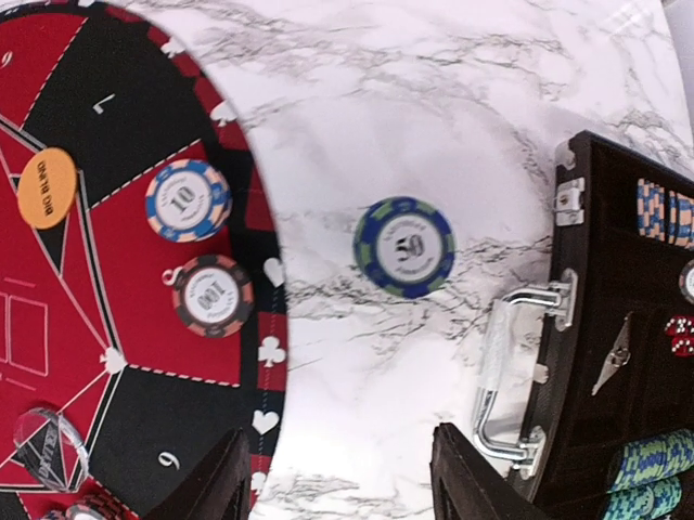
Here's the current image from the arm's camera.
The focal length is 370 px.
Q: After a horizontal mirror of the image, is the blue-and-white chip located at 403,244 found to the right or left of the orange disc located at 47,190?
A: left
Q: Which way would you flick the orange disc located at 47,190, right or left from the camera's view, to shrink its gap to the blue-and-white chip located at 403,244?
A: right
